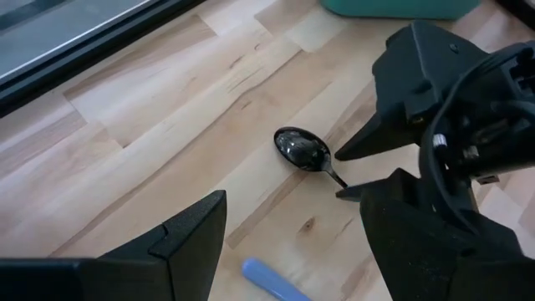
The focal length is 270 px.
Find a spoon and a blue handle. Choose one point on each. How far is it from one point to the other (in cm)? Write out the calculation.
Spoon: pixel (303, 149), depth ~ 27.5 cm
Blue handle: pixel (257, 272), depth ~ 24.1 cm
Offset across the image ~ 11.9 cm
Depth offset = 27.5 - 24.1 = 3.4 cm
Distance = sqrt(offset across the image**2 + depth offset**2) = sqrt(11.9**2 + 3.4**2) = 12.4 cm
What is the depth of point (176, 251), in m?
0.063
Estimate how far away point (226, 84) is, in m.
0.303
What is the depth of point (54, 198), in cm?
23.9
